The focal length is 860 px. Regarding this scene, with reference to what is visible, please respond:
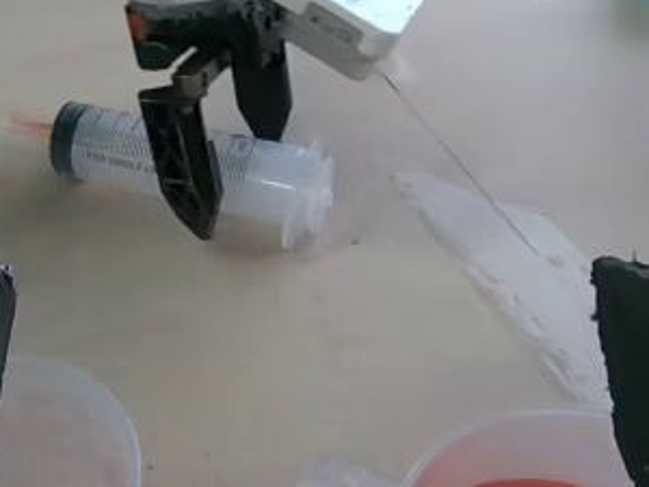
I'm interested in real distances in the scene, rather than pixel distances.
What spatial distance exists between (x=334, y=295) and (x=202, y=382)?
0.233ft

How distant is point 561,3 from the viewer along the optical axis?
1.792ft

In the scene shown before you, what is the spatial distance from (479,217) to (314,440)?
14.4cm

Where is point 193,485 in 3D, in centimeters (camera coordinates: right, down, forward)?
(-4.7, 8.6, 29.8)

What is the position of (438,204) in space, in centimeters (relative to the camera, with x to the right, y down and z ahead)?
(5.2, -1.8, 41.0)

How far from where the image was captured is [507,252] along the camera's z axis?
0.391m

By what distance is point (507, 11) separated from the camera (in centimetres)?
53.6

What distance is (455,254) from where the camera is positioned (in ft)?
1.277

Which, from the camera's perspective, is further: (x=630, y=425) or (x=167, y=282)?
(x=167, y=282)

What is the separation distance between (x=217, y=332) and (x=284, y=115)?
0.352 feet

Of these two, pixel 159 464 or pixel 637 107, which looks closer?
pixel 159 464

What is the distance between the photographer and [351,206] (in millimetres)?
406

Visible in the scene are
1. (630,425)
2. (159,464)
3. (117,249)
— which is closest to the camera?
(630,425)

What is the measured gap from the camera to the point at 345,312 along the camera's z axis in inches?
14.26

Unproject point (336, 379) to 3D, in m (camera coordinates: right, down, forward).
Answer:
(0.004, 0.054, 0.337)

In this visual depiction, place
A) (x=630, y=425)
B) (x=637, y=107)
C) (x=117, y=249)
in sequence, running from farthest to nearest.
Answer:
(x=637, y=107) > (x=117, y=249) > (x=630, y=425)

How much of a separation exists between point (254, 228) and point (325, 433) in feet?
0.367

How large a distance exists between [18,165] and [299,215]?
0.500 ft

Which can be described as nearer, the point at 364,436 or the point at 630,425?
the point at 630,425

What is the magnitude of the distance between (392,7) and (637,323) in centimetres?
22.8

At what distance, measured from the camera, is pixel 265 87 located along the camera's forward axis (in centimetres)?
37.0

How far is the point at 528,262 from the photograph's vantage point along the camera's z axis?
1.270ft

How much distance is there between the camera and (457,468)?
0.670ft
